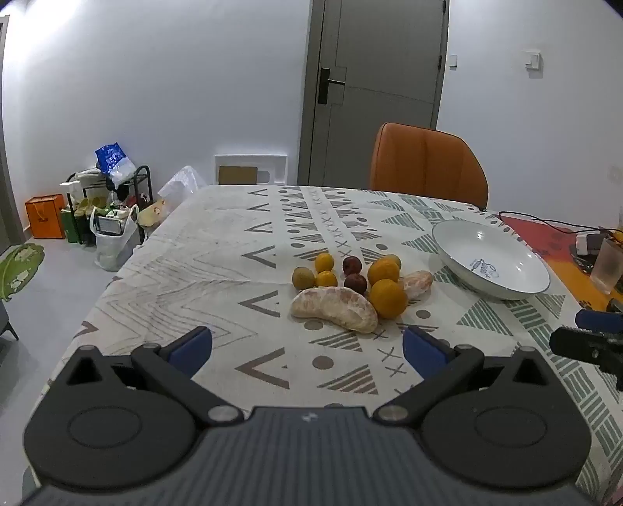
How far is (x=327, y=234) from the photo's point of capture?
42.9 centimetres

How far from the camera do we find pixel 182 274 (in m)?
0.323

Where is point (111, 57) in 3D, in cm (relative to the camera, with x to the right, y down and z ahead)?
(-128.5, -132.2, 119.7)

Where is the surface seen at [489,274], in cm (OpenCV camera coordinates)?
(27.0, 2.2, 37.4)

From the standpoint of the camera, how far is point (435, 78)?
1.491 m

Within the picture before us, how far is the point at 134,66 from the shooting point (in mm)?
1278

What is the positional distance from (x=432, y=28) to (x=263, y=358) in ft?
6.875

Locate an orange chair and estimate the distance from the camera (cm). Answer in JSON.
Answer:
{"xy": [426, 164], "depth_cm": 89.4}

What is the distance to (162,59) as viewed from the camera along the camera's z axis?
4.245 feet

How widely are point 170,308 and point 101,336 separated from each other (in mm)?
82

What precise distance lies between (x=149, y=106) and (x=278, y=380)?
6.253 ft

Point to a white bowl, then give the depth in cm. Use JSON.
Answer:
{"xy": [460, 238], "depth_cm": 43.8}

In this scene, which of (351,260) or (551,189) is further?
(551,189)

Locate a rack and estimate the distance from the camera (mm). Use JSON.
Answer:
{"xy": [150, 184], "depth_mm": 1690}

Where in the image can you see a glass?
(608, 267)

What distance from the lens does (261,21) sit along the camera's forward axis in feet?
4.128

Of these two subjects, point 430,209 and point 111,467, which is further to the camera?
point 430,209

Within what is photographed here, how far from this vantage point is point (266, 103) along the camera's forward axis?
1.546 metres

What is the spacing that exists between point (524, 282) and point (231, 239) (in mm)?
449

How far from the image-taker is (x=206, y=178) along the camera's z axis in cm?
174.1

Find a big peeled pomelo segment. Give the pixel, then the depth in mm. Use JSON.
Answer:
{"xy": [337, 308], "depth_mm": 285}

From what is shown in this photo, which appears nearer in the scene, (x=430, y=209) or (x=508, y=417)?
(x=508, y=417)
